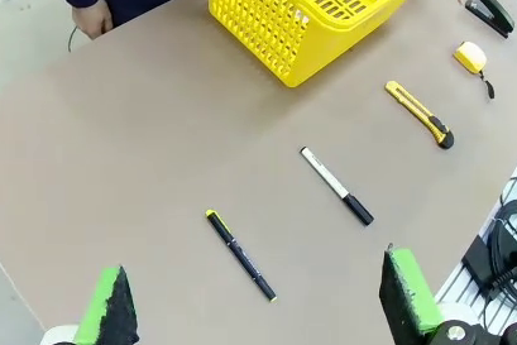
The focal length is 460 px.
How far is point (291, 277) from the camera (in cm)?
53.0
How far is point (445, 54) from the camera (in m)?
0.777
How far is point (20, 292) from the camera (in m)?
0.465
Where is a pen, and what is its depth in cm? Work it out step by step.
Location: (240, 254)
Edges: (207, 210), (274, 299)
Size in pixels = √((274 − 207)² + (299 − 210)²) = 111 px
Actual size ≈ 13.4 cm
Depth = focal length × actual size ÷ size in pixels = 460 × 13.4 ÷ 111 = 55.5 cm
